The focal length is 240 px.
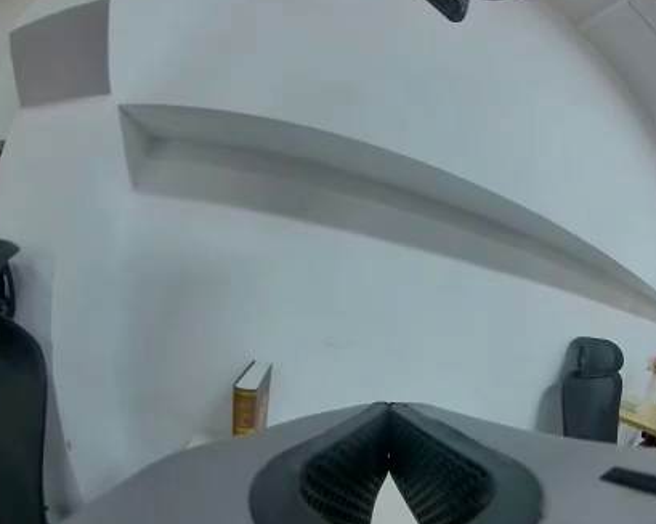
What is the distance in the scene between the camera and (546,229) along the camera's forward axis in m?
0.543

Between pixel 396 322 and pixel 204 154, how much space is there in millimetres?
642

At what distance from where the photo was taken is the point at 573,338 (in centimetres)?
65.4

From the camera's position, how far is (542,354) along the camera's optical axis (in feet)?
2.075

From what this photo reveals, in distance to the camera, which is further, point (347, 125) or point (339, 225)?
point (339, 225)

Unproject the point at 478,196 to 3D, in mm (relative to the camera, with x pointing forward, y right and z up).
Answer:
(524, 370, 175)

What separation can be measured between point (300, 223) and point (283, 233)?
1.84 inches

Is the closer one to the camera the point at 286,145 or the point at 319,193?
the point at 286,145

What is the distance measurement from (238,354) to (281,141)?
19.35 inches

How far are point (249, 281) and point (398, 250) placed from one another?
14.58 inches

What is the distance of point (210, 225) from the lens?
0.566 meters

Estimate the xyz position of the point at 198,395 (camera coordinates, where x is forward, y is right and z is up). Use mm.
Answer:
(538, -335, -316)

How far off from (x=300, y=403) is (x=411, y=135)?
26.77 inches

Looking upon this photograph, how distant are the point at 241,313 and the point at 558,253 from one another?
3.550ft

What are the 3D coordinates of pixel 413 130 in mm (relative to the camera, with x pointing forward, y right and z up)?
(469, 170, 289)

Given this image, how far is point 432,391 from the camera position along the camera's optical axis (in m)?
0.589

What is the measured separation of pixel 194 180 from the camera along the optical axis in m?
0.567

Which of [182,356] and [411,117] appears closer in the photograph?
[411,117]

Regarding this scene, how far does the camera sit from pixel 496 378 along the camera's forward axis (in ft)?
2.002

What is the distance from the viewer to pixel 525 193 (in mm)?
495

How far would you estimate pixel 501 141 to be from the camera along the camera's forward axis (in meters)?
0.498
